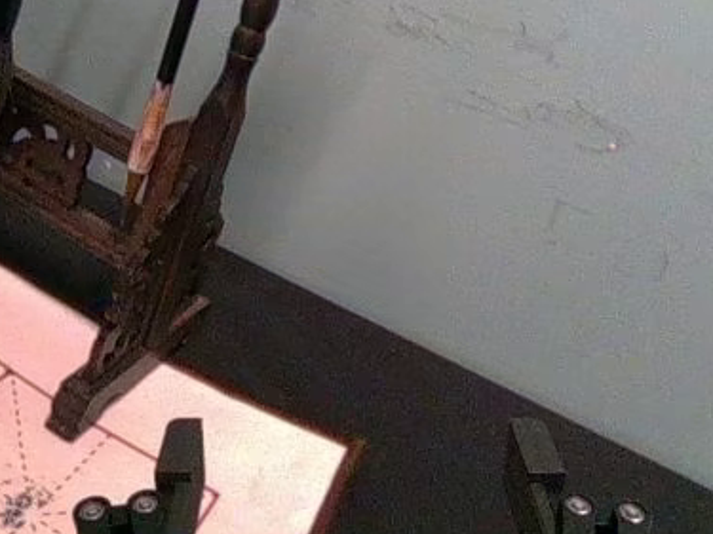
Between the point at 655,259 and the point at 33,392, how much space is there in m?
0.306

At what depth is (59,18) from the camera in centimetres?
41.8

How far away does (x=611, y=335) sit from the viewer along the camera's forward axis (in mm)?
418

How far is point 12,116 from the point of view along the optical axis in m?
0.311

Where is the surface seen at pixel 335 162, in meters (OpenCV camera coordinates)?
(-0.012, -0.059, 0.417)

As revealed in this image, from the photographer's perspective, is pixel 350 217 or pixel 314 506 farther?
pixel 350 217

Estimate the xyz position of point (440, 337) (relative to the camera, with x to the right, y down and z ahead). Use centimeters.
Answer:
(4.8, 4.0, 44.2)

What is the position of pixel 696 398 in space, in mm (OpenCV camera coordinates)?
(184, 70, 420)

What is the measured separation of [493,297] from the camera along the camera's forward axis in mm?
426

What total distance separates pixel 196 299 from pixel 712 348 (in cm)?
26.9

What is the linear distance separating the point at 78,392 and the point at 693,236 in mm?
301

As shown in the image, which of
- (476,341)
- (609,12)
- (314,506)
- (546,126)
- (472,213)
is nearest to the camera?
(314,506)

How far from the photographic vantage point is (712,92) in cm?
35.7

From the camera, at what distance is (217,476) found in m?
0.309

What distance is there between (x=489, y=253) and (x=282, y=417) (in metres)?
0.147

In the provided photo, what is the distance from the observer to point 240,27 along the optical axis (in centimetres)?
26.0

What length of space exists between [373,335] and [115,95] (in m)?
0.207

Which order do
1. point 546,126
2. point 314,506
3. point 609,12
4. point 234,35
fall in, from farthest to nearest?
1. point 546,126
2. point 609,12
3. point 314,506
4. point 234,35

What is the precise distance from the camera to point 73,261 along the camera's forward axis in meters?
0.382

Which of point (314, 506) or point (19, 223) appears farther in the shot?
point (19, 223)

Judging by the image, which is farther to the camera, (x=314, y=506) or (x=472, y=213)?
(x=472, y=213)

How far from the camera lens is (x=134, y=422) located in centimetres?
31.5

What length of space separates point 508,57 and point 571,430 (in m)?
0.209
